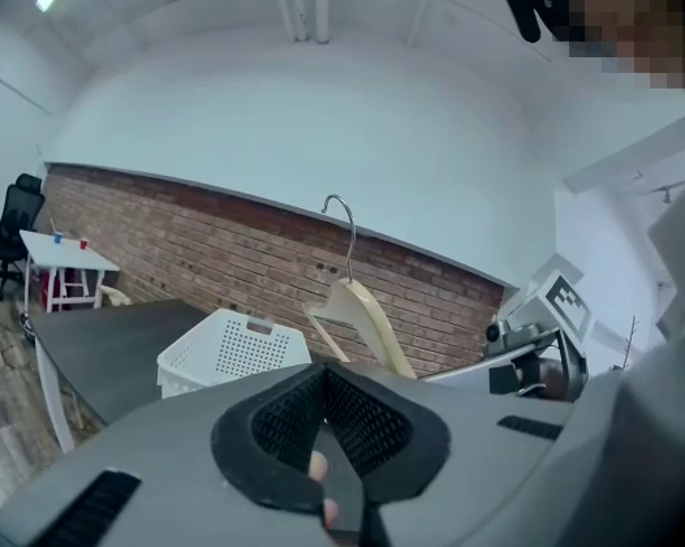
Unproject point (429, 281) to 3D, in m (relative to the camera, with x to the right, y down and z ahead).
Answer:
(0.480, 0.049, 1.058)

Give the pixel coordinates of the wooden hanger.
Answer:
[366, 319]

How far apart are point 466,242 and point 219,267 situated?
133.5 cm

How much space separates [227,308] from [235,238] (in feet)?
1.270

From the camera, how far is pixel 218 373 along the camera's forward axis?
19.66 inches

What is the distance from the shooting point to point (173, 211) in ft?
3.125

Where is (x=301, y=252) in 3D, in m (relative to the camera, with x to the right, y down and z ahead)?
(-0.214, -0.113, 1.010)

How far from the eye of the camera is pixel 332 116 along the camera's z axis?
35.40 inches

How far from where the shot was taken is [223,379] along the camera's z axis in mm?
492

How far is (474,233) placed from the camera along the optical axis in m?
0.945

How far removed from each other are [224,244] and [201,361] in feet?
2.517

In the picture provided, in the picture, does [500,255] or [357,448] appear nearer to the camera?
[357,448]

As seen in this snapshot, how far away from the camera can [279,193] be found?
875 millimetres

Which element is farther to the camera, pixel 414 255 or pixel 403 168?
pixel 414 255

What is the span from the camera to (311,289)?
1.008m

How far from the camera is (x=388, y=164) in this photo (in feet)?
3.004

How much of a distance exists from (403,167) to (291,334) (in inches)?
36.74
